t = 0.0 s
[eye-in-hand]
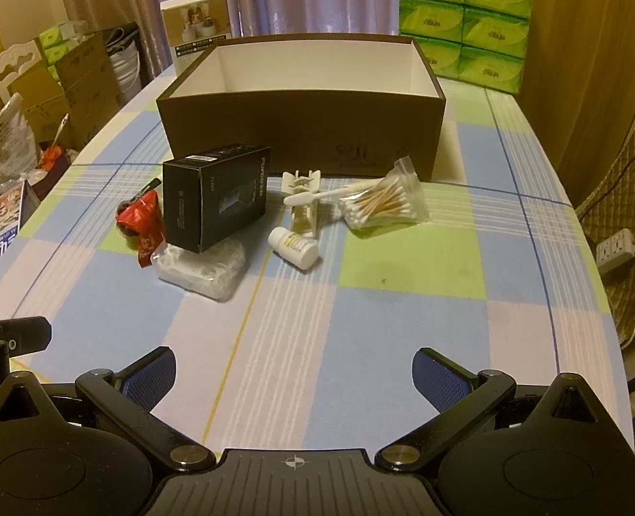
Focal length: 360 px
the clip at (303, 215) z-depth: 371 millimetres
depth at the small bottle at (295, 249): 345 millimetres
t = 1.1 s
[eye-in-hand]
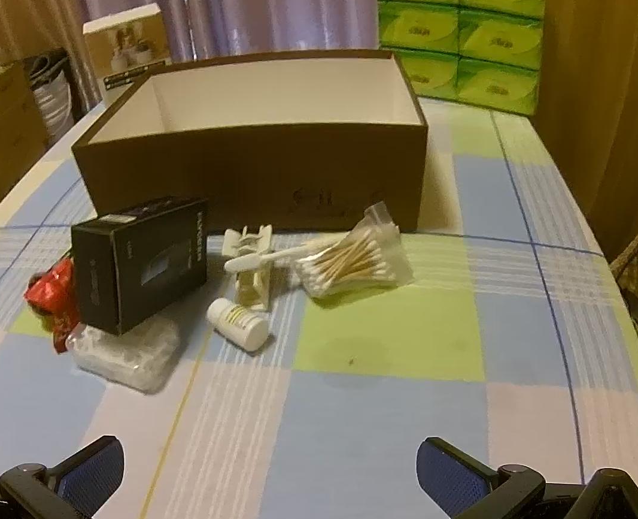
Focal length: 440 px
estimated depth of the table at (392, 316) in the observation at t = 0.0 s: 322 millimetres
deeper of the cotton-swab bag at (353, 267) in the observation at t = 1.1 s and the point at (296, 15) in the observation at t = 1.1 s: the point at (296, 15) in the observation at t = 1.1 s
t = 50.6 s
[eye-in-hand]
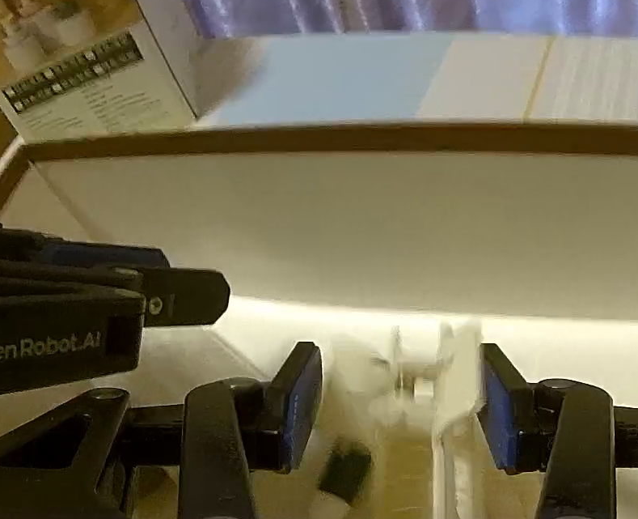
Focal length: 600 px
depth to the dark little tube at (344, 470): 248 millimetres
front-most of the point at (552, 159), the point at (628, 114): the point at (552, 159)
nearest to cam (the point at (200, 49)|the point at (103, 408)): the point at (103, 408)
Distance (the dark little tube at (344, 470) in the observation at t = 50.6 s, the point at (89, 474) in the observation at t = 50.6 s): 192 millimetres
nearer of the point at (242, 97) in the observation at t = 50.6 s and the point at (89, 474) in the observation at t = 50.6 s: the point at (89, 474) in the observation at t = 50.6 s
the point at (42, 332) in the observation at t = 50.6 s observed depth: 116 millimetres
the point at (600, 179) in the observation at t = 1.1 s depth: 854 millimetres
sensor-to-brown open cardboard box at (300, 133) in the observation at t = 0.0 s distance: 408 millimetres
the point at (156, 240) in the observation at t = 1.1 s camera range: 323 millimetres
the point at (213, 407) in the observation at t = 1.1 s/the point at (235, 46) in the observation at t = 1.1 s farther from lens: the point at (235, 46) in the observation at t = 1.1 s
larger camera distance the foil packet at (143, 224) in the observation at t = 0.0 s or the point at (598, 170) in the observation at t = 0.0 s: the point at (598, 170) in the observation at t = 0.0 s
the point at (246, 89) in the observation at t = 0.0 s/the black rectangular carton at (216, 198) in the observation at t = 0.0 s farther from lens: the point at (246, 89) in the observation at t = 0.0 s
